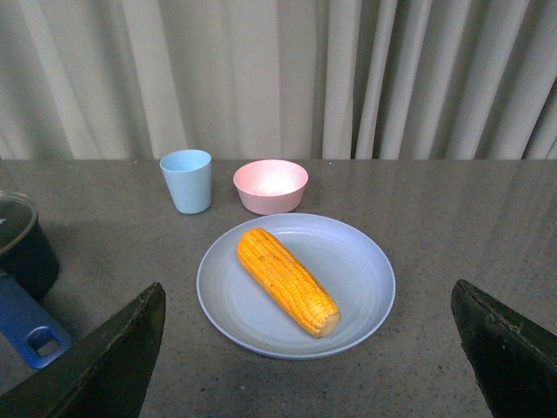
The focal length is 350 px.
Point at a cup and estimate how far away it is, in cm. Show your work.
Position in the image: (175, 165)
Edges: (185, 150), (185, 213)
Span in pixels = 213 − 150 = 63 px
Real span ≈ 10.2 cm
Depth = focal length × real span / span in pixels = 350 × 10.2 / 63 = 56.7 cm
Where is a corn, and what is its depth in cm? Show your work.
Position in the image: (273, 266)
Edges: (272, 297), (304, 267)
Span in pixels = √((304 − 272)² + (297 − 267)²) = 44 px
Real span ≈ 4.7 cm
Depth = focal length × real span / span in pixels = 350 × 4.7 / 44 = 37.4 cm
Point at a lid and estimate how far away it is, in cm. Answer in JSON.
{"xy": [18, 212], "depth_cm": 43.6}
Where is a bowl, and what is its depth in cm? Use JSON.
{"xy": [270, 185], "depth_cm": 60.1}
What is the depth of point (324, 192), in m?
0.603
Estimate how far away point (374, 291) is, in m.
0.394
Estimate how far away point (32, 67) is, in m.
0.640
